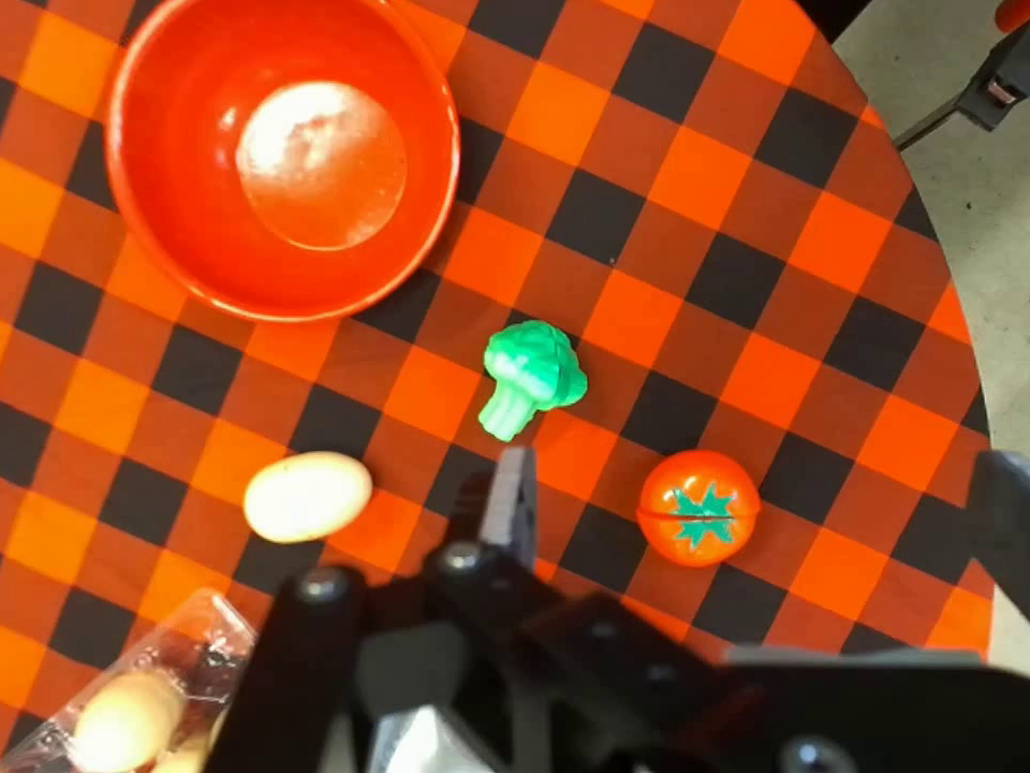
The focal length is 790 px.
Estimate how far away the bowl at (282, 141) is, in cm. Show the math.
Physical span ≈ 16.8 cm
Opposite edges: (106, 161), (458, 161)
Apparent span = 458 − 106 = 352 px
Depth = focal length × physical span / apparent span = 790 × 16.8 / 352 = 37.7 cm
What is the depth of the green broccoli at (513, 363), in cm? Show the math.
Physical span ≈ 4.4 cm
Opposite edges: (496, 333), (540, 409)
Apparent span = √((540 − 496)² + (409 − 333)²) = 88 px
Depth = focal length × physical span / apparent span = 790 × 4.4 / 88 = 39.5 cm
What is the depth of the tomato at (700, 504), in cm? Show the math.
Physical span ≈ 5.9 cm
Opposite edges: (656, 549), (739, 466)
Apparent span = √((739 − 656)² + (549 − 466)²) = 117 px
Depth = focal length × physical span / apparent span = 790 × 5.9 / 117 = 39.8 cm
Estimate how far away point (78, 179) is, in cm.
42.6
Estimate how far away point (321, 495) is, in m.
0.398
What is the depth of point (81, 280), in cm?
42.9
